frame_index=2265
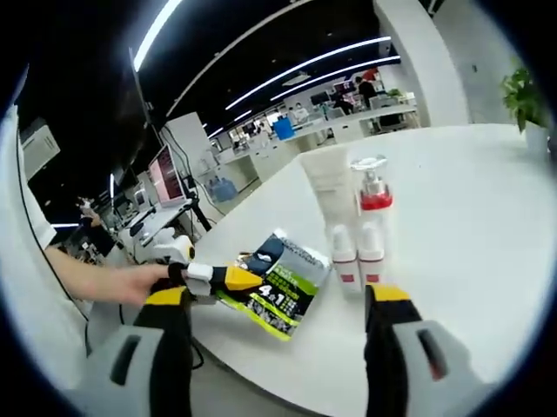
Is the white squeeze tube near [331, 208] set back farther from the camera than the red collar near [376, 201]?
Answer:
Yes
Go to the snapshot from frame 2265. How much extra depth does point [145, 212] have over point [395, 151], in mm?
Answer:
680 mm
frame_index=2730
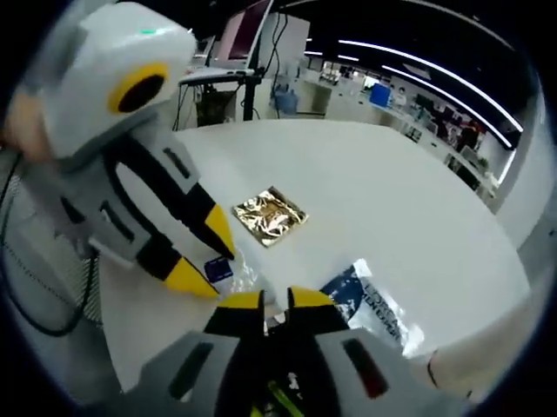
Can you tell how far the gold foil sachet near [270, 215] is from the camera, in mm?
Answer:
198 mm
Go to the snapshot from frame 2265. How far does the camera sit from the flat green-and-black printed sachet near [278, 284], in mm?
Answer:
226 mm
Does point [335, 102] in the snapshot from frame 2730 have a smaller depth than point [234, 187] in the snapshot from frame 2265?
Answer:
Yes
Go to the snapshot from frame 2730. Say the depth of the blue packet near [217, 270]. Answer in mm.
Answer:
141 mm
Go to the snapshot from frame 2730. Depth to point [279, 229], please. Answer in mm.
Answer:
186 mm
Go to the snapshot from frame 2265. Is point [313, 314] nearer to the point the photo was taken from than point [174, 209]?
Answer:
Yes
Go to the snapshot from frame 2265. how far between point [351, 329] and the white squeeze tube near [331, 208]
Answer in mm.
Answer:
155 mm
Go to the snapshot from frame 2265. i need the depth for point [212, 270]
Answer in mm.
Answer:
216 mm
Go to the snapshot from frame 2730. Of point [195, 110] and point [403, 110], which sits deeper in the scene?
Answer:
Point [403, 110]
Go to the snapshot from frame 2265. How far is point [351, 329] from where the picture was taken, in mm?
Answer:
173 mm
